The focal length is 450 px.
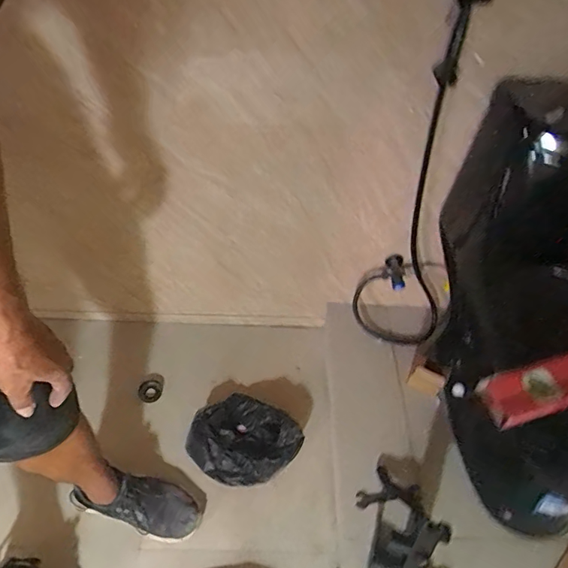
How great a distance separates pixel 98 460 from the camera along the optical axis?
0.898 m

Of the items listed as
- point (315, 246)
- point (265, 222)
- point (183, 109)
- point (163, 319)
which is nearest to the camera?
point (183, 109)

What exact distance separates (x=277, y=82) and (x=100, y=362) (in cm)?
86.3

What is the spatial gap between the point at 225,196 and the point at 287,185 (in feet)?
0.475

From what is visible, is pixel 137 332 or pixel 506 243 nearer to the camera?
pixel 506 243

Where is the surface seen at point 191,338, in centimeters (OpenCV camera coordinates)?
(-27.7, 16.4, 134.4)

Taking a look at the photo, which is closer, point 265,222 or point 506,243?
point 506,243

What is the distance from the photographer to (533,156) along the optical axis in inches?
31.49

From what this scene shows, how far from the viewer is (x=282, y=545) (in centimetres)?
98.3

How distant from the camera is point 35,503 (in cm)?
99.3

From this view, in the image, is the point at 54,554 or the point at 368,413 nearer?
the point at 54,554

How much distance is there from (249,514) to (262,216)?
68.6 cm

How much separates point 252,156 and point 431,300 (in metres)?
0.597

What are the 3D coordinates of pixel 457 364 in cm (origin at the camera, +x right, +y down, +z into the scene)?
(42.7, 19.8, 110.3)

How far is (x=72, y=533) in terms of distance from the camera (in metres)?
0.965

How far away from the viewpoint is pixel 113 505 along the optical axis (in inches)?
36.67

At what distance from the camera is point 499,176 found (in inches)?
34.75

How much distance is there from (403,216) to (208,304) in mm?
596

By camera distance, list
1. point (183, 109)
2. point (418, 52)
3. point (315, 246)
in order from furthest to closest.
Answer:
point (315, 246) > point (183, 109) > point (418, 52)

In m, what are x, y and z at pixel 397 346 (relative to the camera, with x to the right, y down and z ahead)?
(0.304, 0.169, 1.203)

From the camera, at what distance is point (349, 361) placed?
4.097ft

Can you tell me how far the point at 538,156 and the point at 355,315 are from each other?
62.8 centimetres

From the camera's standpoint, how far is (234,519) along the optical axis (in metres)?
1.011
